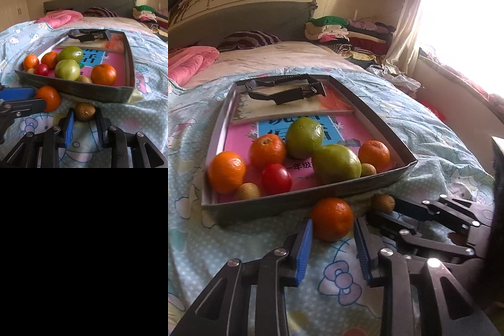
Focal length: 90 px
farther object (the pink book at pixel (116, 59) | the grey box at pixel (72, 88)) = pink book
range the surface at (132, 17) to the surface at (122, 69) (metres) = 1.950
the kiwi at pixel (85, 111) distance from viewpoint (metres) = 0.109
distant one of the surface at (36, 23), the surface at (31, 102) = surface at (36, 23)
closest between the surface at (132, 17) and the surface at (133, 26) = surface at (133, 26)
